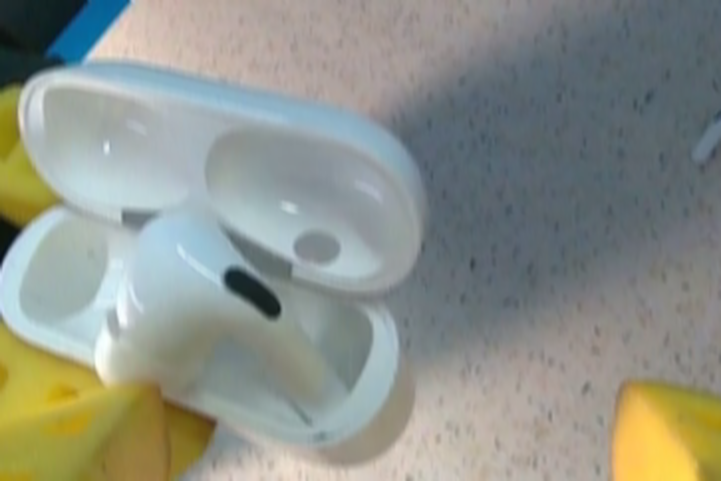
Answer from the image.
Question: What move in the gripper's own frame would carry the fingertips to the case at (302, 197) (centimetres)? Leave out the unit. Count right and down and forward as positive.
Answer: (-1.1, -2.2, 1.5)

